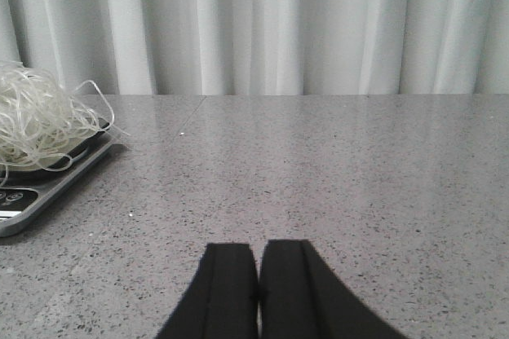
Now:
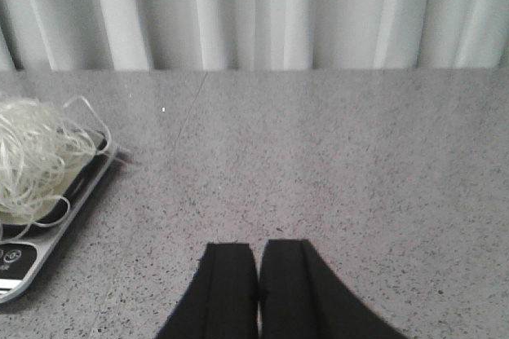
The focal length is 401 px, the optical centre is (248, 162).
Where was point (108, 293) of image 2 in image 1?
[102, 232]
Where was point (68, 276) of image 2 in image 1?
[65, 221]
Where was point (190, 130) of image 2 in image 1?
[188, 131]
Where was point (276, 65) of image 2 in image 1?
[269, 92]
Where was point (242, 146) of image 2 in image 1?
[236, 140]
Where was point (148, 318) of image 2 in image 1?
[139, 248]
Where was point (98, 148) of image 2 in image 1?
[101, 128]
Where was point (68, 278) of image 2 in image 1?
[65, 222]
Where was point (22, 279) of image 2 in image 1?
[21, 210]
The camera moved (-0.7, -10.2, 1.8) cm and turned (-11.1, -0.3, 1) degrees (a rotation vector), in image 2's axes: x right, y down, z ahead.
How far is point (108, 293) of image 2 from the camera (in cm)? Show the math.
Match in image 1: (102, 232)
Lens distortion: small
Corrected for the turn = (102, 232) rotated by (11.1, 0.3, -1) degrees = (107, 156)
Parallax in y = 156 - 293 = -137 px
Pixels from centre = 156 - 162 = -6 px
Depth = (focal length * move down - pixels from centre * move ahead) / parallax = (401 * (-10.2) - (-6) * 1.8) / (-137) = (-4090.2 - (-10.8)) / (-137) = -4079.4 / (-137) = 29.8 cm
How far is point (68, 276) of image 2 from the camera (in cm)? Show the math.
Match in image 1: (65, 221)
Lens distortion: small
Corrected for the turn = (65, 221) rotated by (11.1, 0.3, -1) degrees = (70, 146)
Parallax in y = 146 - 276 = -130 px
Pixels from centre = 146 - 162 = -16 px
Depth = (focal length * move down - pixels from centre * move ahead) / parallax = (401 * (-10.2) - (-16) * 1.8) / (-130) = (-4090.2 - (-28.8)) / (-130) = -4061.4 / (-130) = 31.2 cm
